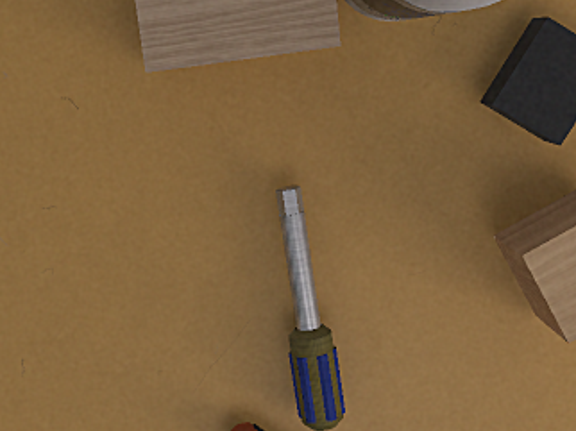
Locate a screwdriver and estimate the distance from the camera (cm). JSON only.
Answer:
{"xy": [308, 333], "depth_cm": 38.1}

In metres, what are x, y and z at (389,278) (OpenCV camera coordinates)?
(0.040, 0.025, 0.395)

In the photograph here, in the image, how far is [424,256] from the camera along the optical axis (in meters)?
0.395

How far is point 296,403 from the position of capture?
402mm

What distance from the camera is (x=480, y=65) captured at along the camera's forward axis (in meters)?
0.384

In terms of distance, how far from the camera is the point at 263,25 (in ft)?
1.066

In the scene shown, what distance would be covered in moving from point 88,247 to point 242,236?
2.44 inches

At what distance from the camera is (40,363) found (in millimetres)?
391

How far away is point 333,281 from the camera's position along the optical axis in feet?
1.293

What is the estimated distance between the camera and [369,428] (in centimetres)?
40.6

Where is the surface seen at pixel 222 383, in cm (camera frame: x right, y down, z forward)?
(-2.7, 7.0, 39.8)

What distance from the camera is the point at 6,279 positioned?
0.385 meters

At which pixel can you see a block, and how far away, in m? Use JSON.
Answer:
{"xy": [548, 79], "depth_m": 0.369}
